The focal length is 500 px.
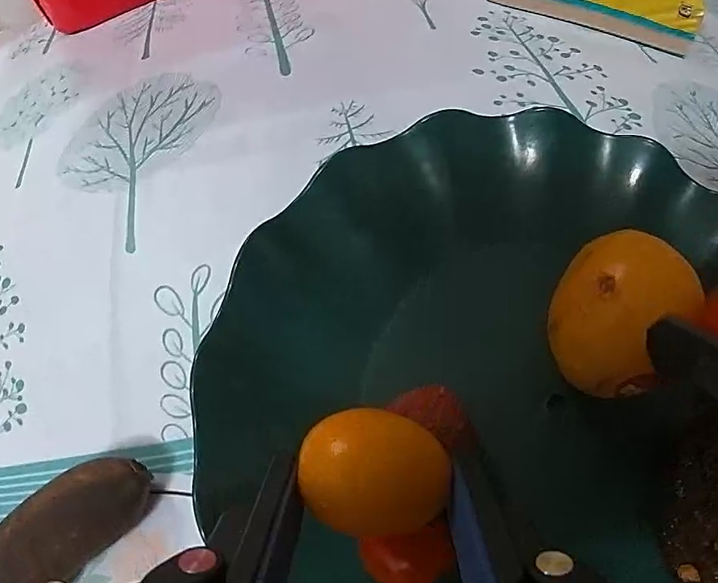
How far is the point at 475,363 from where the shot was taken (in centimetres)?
16.8

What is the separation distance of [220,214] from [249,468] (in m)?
0.115

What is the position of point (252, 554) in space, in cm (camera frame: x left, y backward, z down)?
(1.9, -7.5, 4.5)

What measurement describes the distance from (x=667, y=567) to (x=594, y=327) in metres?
0.085

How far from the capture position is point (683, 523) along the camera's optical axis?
112 mm

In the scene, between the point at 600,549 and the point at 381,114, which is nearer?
the point at 600,549

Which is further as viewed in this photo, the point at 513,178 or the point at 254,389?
the point at 513,178

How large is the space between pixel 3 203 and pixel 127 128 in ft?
0.291

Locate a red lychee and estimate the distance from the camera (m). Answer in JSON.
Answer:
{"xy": [440, 416], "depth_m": 0.133}

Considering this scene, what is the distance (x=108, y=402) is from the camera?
177 millimetres

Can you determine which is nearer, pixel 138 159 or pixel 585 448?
pixel 585 448

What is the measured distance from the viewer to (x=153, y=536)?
153 mm

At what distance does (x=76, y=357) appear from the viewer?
18.7 cm

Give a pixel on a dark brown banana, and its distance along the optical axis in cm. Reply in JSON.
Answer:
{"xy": [50, 532], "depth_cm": 13.0}

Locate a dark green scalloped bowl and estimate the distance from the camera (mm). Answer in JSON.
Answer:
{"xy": [492, 187], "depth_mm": 191}

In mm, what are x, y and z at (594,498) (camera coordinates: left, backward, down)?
(-80, -143, 68)

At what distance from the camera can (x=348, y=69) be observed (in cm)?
24.9

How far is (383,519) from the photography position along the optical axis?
10.0 centimetres

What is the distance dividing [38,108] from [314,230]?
9.74 inches

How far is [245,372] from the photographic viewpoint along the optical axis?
15.8cm

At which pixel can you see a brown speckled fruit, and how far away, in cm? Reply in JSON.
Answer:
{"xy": [705, 508], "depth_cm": 10.5}

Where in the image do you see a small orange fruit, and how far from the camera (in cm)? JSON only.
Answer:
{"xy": [372, 480], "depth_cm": 9.9}
